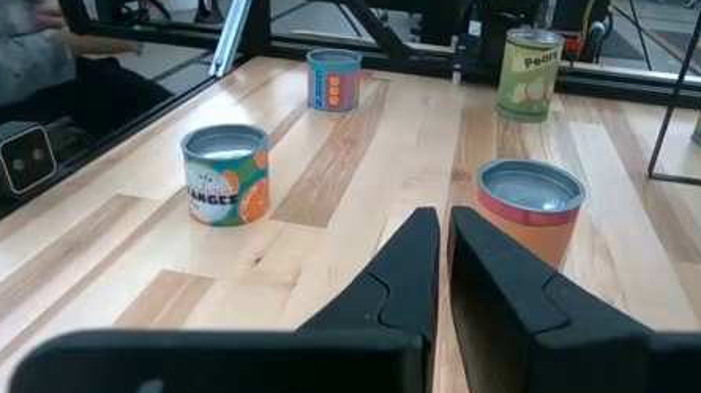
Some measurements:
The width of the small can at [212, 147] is 5.9 cm.
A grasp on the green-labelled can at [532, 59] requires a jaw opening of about 6.1 cm.
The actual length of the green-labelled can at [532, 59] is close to 10.7 cm.
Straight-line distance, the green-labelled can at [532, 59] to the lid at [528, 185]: 30.9 cm.
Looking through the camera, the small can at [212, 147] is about 39.8 cm away.
